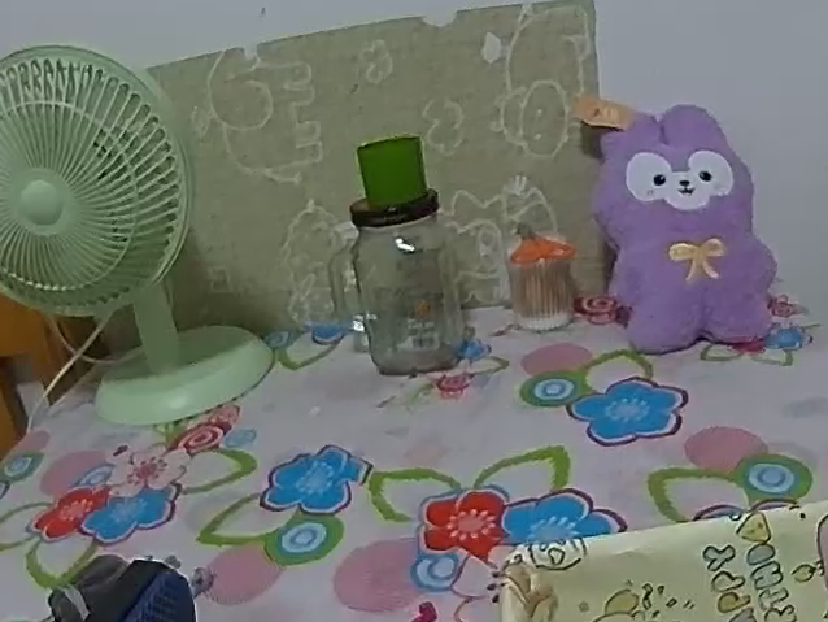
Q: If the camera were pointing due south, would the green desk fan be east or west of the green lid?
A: east
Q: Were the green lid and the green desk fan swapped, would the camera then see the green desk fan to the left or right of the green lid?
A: right
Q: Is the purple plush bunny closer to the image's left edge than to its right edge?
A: no
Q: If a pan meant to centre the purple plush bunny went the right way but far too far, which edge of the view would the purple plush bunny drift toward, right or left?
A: left
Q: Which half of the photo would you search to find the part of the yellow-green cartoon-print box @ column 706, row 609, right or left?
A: right
